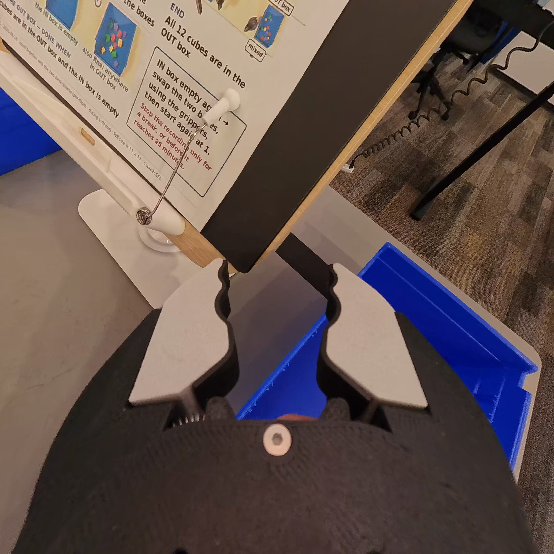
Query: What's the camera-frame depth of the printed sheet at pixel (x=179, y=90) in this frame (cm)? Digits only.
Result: 14.9
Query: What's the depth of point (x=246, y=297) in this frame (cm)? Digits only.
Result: 32.9
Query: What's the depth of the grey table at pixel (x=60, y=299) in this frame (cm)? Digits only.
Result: 28.1
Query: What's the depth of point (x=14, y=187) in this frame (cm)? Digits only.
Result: 32.4
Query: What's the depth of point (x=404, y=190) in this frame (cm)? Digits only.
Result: 171.6
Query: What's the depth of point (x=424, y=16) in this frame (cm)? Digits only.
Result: 10.3
